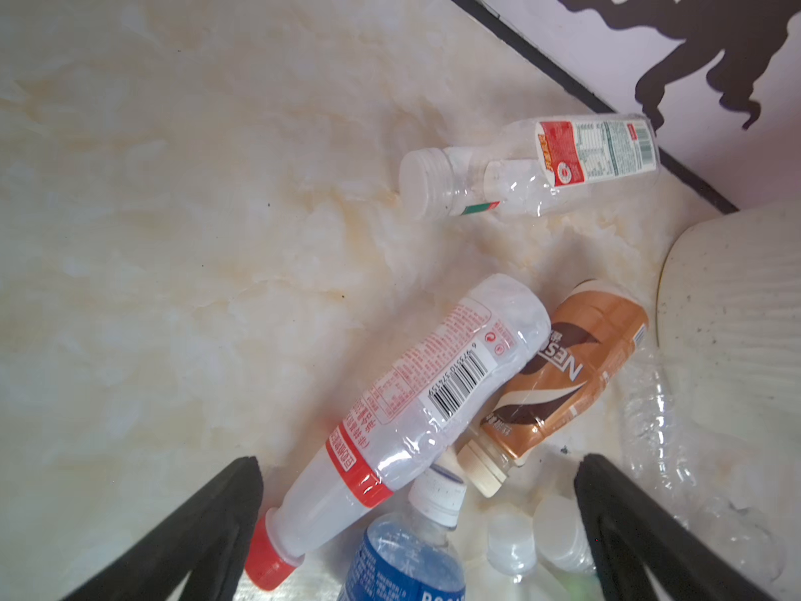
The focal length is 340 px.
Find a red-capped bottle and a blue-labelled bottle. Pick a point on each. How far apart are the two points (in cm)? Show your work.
Red-capped bottle: at (414, 416), depth ≈ 17.8 cm
Blue-labelled bottle: at (409, 567), depth ≈ 17.1 cm
Gap across the image ≈ 6.9 cm
Depth gap = 17.8 − 17.1 = 0.7 cm
Distance = √(gap across the image² + depth gap²) = √(6.9² + 0.7²) = 6.9 cm
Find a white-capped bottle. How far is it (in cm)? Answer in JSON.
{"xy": [554, 168], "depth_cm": 21.6}
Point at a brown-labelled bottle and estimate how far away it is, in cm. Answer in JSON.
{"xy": [563, 374], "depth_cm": 22.4}
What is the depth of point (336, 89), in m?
0.224
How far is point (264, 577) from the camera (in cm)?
17.0
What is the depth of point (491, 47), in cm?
27.9
